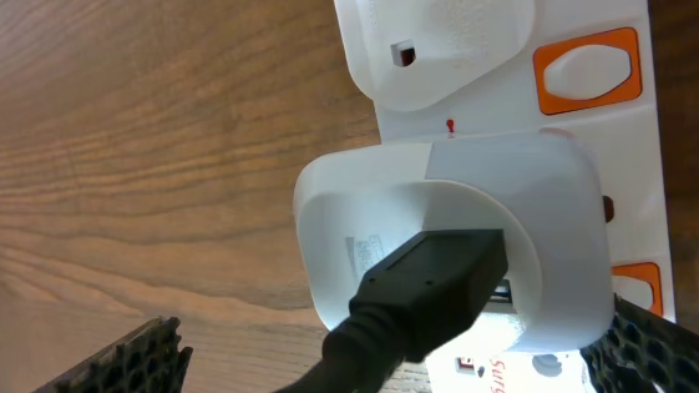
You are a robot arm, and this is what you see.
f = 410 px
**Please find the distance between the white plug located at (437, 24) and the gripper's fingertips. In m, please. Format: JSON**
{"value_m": 0.077}

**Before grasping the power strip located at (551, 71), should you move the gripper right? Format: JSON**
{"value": true}

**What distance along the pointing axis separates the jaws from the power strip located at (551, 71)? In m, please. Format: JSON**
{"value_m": 0.021}

